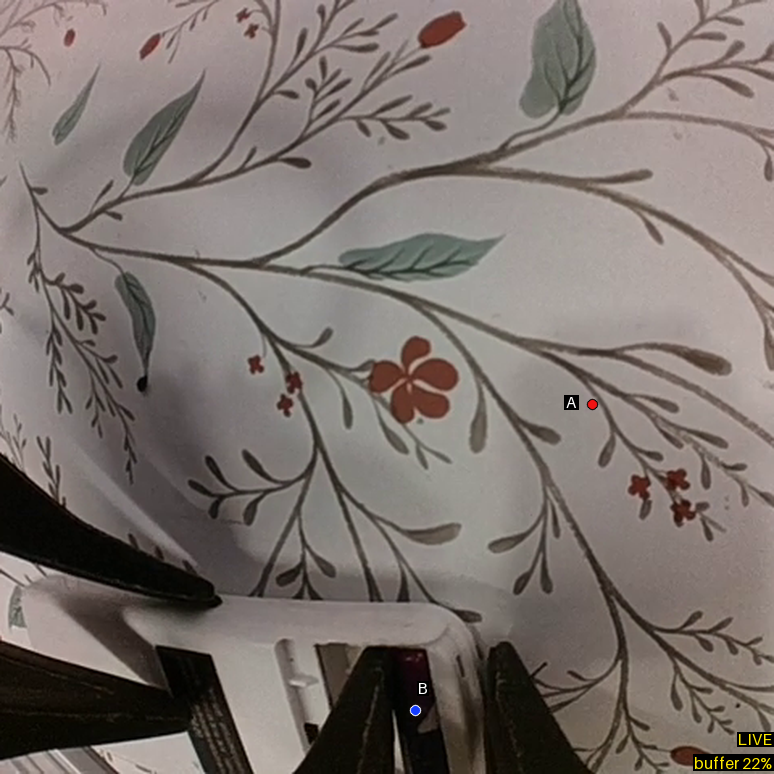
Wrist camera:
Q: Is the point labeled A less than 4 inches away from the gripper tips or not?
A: yes
